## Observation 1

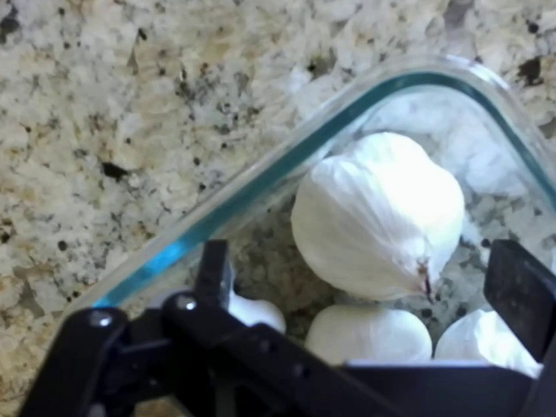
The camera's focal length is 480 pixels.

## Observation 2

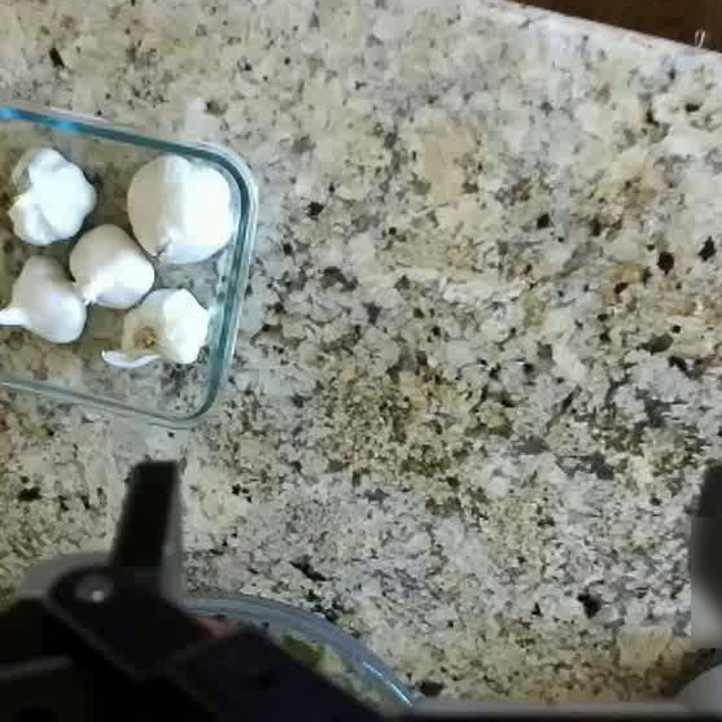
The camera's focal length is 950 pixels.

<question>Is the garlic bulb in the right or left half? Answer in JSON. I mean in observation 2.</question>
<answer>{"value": "left"}</answer>
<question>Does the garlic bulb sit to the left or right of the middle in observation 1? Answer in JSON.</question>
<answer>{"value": "right"}</answer>
